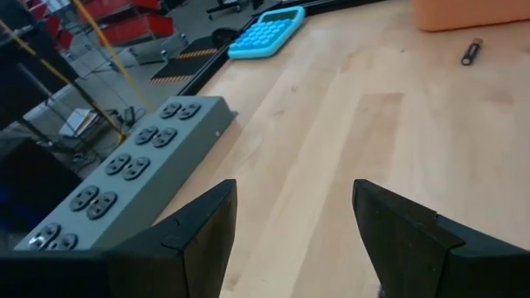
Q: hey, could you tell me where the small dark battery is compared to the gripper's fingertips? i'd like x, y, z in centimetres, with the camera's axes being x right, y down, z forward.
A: (21.5, -12.2, 21.1)
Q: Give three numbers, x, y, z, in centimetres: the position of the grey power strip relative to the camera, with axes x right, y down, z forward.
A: (-16.4, 6.2, 29.2)
